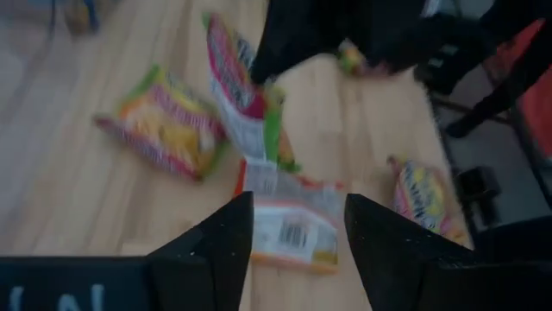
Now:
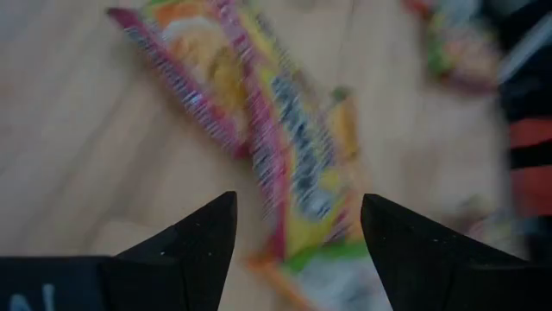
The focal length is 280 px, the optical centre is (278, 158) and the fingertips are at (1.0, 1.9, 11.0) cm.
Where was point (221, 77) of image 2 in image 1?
[168, 137]
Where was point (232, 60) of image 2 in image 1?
[172, 124]
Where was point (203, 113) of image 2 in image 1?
[164, 161]
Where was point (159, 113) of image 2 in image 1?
[140, 169]
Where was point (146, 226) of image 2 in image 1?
[151, 239]
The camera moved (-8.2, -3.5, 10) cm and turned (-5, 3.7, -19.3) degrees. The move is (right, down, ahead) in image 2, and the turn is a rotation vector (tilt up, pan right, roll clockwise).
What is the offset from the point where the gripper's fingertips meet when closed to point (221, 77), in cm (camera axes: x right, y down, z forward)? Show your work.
In image 1: (168, 137)
Lens distortion: small
With the camera's turn undone = (168, 137) rotated by (5, -3.7, 19.3) degrees = (163, 72)
Disparity in x = 163 − 221 = -58 px
Pixels from centre = 163 − 278 = -115 px
Depth = (focal length × move right − pixels from centre × move ahead) ÷ disparity = (280 × (-8.2) − (-115) × 10) ÷ (-58) = (-2296 − (-1150)) ÷ (-58) = -1146 ÷ (-58) = 19.8 cm
Right of the camera = (x − centre x) × depth ÷ focal length = (221 − 278) × 19.8 ÷ 280 = -4.0 cm
Down from the camera = (y − centre y) × depth ÷ focal length = (77 − 158) × 19.8 ÷ 280 = -5.7 cm
Offset = (right, down, depth) − fingertips = (-4.0, -5.7, 19.8) − (1.0, 1.9, 11.0) = (-5.0, -7.6, 8.8) cm
Is that point where the fingertips would close? no
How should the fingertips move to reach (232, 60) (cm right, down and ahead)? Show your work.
In image 1: (172, 124)
Lens distortion: small
With the camera's turn undone = (172, 124) rotated by (5, -3.7, 19.3) degrees = (171, 60)
Disparity in x = 171 − 232 = -61 px
Pixels from centre = 171 − 278 = -107 px
Depth = (focal length × move right − pixels from centre × move ahead) ÷ disparity = (280 × (-8.2) − (-107) × 10) ÷ (-61) = (-2296 − (-1070)) ÷ (-61) = -1226 ÷ (-61) = 20.1 cm
Right of the camera = (x − centre x) × depth ÷ focal length = (232 − 278) × 20.1 ÷ 280 = -3.3 cm
Down from the camera = (y − centre y) × depth ÷ focal length = (60 − 158) × 20.1 ÷ 280 = -7.0 cm
Offset = (right, down, depth) − fingertips = (-3.3, -7.0, 20.1) − (1.0, 1.9, 11.0) = (-4.3, -8.9, 9.1) cm
Is that point where the fingertips would close? no
